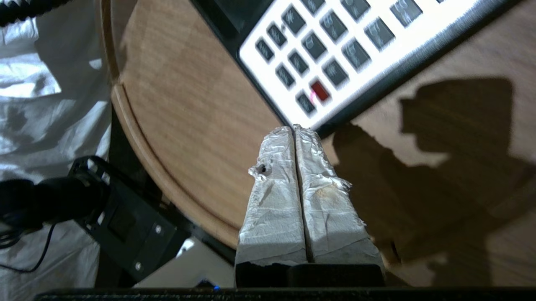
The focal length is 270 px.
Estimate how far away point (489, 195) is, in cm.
15.9
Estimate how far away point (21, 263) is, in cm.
66.0
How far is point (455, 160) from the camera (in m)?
0.16
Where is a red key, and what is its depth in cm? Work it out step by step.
Position in the image: (317, 87)
Endpoints: (313, 82), (326, 99)
Size in pixels = √((326 - 313)² + (99 - 82)²) = 21 px
Real size ≈ 1.2 cm
Distance = focal length × real size / size in pixels = 270 × 1.2 / 21 = 15.4 cm
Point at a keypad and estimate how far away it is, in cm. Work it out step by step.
Position in the image: (332, 24)
Endpoints: (325, 16), (340, 35)
Size in pixels = √((340 - 325)² + (35 - 16)²) = 24 px
Real size ≈ 1.4 cm
Distance = focal length × real size / size in pixels = 270 × 1.4 / 24 = 15.8 cm
